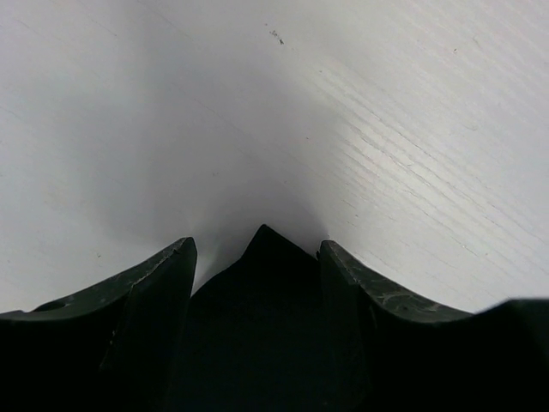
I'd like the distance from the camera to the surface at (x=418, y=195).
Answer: 14.1 cm
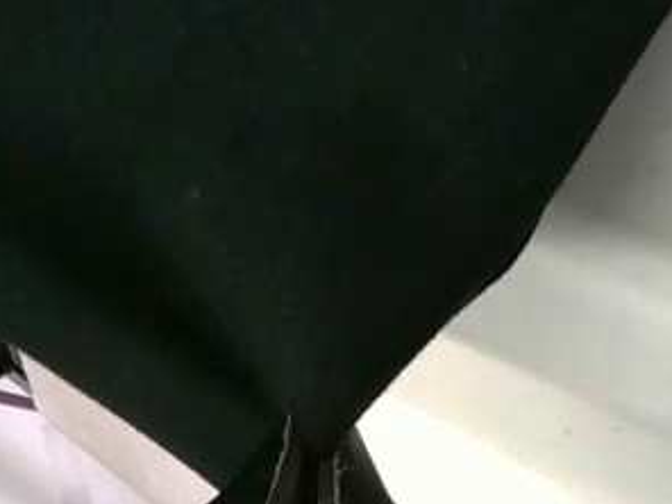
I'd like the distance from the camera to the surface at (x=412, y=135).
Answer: 18.4 cm
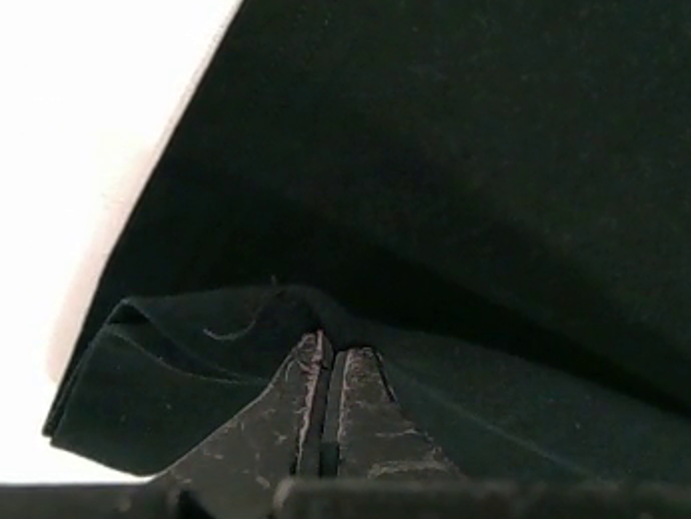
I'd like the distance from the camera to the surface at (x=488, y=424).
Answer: 22.5 cm
